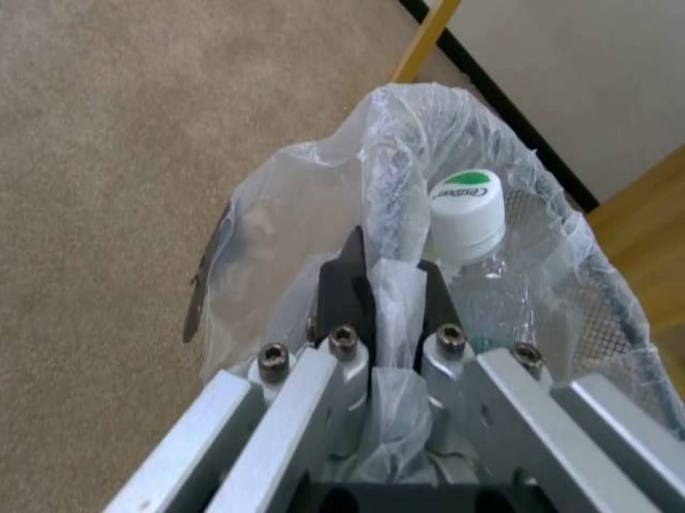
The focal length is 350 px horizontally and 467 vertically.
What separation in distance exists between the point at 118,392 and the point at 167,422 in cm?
5.5

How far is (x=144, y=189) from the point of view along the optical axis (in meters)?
0.454

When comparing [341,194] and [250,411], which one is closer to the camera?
[250,411]

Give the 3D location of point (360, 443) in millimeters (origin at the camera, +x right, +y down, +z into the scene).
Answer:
(5, 39, 96)

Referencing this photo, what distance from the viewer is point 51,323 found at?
1.149ft

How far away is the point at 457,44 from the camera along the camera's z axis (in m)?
1.164

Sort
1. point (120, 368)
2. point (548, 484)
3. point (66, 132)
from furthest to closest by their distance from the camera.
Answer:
point (66, 132) > point (120, 368) > point (548, 484)

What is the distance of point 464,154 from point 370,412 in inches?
4.54

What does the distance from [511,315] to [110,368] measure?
388 millimetres

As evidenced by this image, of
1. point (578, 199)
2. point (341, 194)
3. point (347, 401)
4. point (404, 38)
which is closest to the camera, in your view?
point (347, 401)

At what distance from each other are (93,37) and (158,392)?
1.347ft

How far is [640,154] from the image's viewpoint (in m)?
1.130

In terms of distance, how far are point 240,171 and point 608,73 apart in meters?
1.150

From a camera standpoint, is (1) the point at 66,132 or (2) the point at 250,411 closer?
(2) the point at 250,411

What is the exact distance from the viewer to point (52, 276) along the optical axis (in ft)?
1.202

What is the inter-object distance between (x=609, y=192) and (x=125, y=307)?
146.9cm

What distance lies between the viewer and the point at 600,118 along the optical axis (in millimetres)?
1122

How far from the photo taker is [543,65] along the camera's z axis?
1106mm

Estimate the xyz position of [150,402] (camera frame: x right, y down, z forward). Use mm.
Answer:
(-209, 119, 370)

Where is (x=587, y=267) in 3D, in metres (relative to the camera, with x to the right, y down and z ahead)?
(0.145, 0.005, 0.203)

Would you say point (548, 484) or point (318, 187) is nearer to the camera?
point (548, 484)

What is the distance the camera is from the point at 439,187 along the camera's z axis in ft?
0.588

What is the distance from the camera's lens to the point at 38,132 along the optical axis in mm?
413
